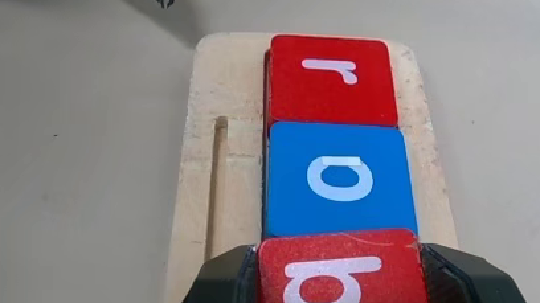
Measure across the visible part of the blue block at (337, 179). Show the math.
True size ≈ 3.0 cm
Endpoints: (266, 179), (409, 179)
Size in the image = 409 - 266 = 143 px
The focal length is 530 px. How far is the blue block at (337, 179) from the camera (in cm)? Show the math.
Depth = focal length × true size / size in the image = 530 × 3.0 / 143 = 11.1 cm
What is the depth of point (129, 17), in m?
0.148
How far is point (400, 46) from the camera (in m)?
0.144
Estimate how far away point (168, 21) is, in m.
0.148
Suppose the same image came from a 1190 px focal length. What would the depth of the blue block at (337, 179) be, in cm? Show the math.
Depth = focal length × true size / size in the image = 1190 × 3.0 / 143 = 25.0 cm
